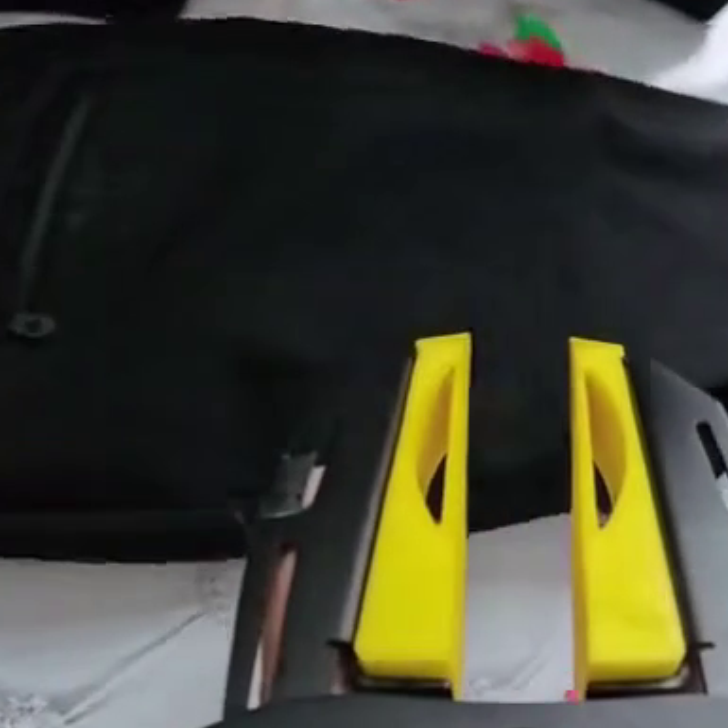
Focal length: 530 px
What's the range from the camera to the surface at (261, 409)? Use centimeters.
It's roughly 25.5 centimeters from the lens.
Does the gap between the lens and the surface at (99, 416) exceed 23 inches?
no
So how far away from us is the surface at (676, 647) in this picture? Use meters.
I'd say 0.055 meters.
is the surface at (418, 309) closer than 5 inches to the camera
no
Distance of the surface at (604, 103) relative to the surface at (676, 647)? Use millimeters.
About 447 millimeters, straight-line.
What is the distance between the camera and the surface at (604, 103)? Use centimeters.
The surface at (604, 103) sits about 38.2 centimeters away.
